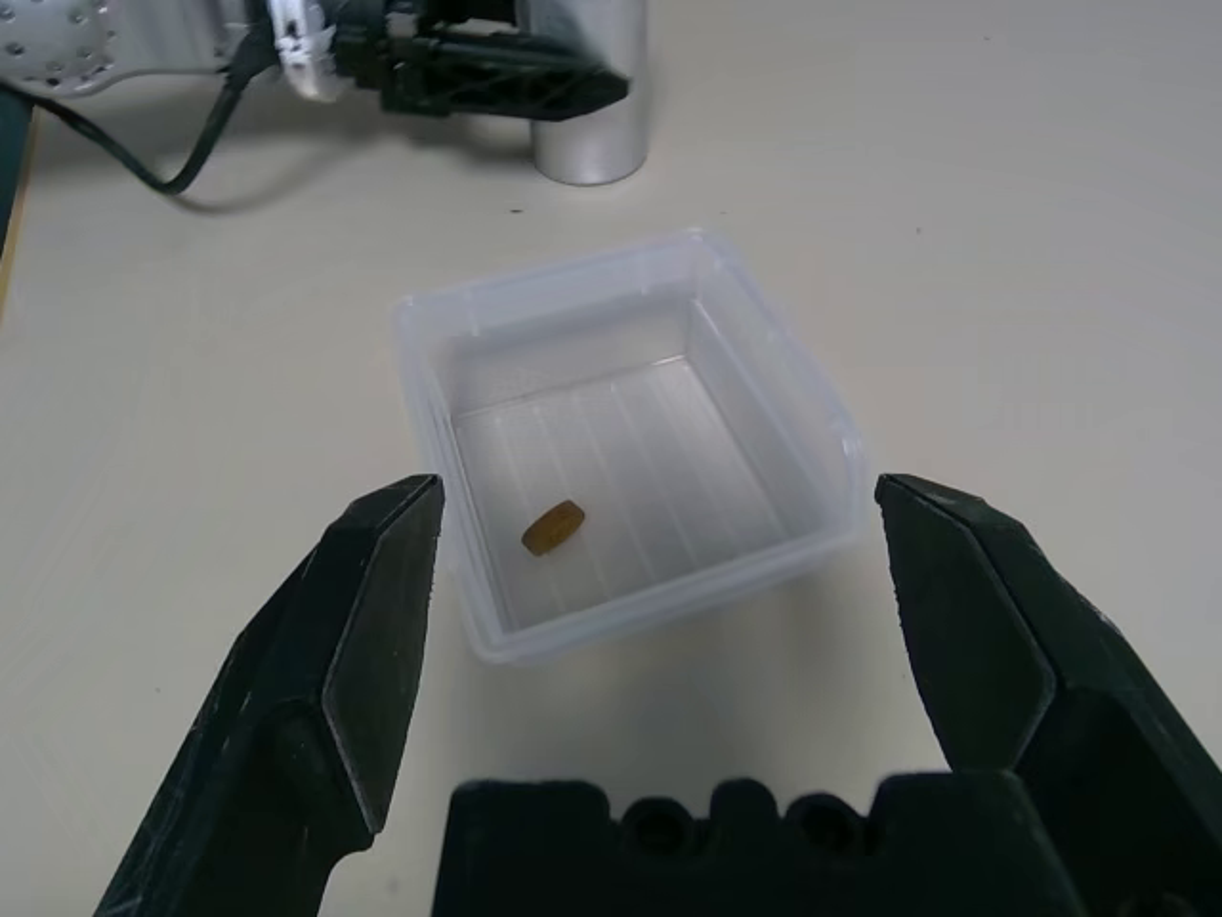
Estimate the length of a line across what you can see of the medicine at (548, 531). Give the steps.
Actual size ≈ 2.0 cm
Edges: (527, 549), (580, 507)
Apparent size = √((580 − 527)² + (549 − 507)²) = 68 px
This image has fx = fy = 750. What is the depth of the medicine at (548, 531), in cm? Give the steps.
Distance from the camera = focal length × actual size / apparent size = 750 × 2.0 / 68 = 22.1 cm
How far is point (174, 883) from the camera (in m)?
0.06
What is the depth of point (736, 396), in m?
0.24
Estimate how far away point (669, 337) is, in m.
0.26
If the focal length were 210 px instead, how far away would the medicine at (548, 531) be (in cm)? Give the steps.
Distance from the camera = focal length × actual size / apparent size = 210 × 2.0 / 68 = 6.2 cm
